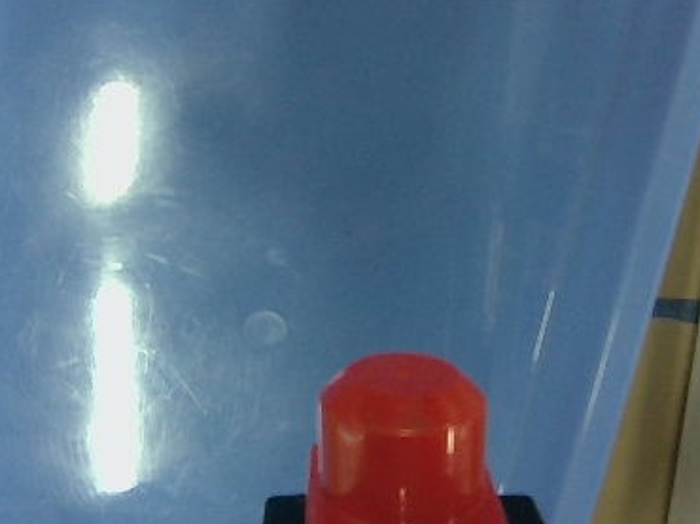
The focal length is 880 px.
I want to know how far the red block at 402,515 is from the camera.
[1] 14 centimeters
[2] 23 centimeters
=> [1]
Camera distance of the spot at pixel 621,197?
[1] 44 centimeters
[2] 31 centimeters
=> [2]
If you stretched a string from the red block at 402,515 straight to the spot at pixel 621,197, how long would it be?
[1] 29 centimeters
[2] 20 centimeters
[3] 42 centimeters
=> [2]
